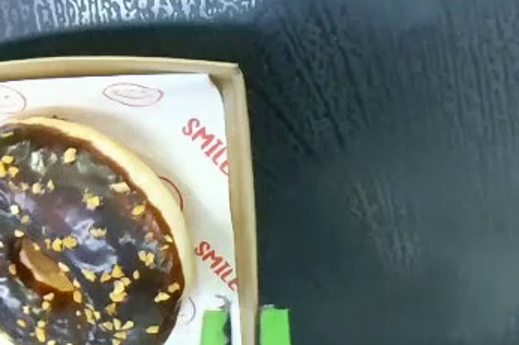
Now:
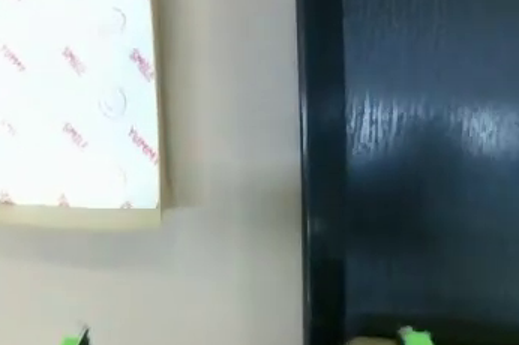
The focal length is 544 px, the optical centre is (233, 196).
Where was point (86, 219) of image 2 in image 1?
out of view
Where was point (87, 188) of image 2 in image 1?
out of view
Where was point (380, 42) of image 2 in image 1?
out of view
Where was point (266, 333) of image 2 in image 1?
out of view
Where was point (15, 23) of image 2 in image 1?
out of view
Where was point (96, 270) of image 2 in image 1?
out of view
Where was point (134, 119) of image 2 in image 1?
out of view
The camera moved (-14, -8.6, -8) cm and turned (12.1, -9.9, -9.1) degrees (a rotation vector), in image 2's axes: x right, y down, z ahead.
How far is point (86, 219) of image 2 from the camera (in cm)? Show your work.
Match in image 1: out of view, so can't triangulate
Estimated depth: about 31.5 cm
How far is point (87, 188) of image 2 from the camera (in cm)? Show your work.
Match in image 1: out of view, so can't triangulate
Estimated depth: about 31.4 cm
